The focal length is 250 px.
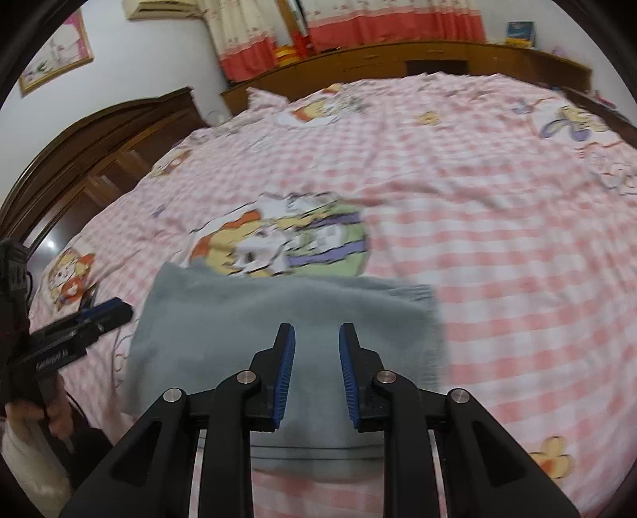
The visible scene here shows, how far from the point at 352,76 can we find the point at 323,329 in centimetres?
218.1

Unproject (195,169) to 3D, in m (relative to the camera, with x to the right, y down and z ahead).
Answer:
(-0.391, -0.309, 0.661)

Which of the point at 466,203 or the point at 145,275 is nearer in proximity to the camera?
the point at 466,203

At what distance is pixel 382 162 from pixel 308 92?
1955 millimetres

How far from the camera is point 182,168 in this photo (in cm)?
69.3

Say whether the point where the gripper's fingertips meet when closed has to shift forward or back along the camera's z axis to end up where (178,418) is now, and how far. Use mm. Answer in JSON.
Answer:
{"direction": "back", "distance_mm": 74}

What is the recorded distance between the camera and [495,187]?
9.59 inches

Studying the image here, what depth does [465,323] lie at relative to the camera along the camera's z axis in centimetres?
16.5

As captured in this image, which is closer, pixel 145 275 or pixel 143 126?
pixel 145 275

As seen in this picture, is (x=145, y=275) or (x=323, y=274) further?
(x=145, y=275)

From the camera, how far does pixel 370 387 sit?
2.96 inches

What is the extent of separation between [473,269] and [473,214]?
8.4cm

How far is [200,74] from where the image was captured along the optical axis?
1.504m

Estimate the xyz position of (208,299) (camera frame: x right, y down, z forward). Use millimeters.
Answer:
(-113, 32, 230)

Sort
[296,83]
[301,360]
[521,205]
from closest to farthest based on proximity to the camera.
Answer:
[301,360]
[521,205]
[296,83]

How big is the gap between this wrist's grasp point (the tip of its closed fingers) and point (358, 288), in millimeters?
68

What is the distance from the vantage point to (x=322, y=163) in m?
0.403

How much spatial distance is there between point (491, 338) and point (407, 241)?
130 millimetres

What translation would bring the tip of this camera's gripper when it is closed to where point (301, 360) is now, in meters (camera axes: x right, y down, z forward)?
(-0.014, 0.030, 0.039)

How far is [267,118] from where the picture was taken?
75.2cm

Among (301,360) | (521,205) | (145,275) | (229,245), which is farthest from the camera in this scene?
(145,275)

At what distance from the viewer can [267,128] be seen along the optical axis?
662mm

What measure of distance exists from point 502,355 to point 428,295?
0.078 m

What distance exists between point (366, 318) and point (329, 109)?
67.3 centimetres

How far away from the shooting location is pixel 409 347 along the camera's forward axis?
15.3 cm

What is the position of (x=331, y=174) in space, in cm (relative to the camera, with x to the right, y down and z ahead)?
(2.0, -14.9, 37.1)

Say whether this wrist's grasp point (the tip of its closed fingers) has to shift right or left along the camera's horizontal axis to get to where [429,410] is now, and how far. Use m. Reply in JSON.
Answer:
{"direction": "right", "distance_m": 0.035}
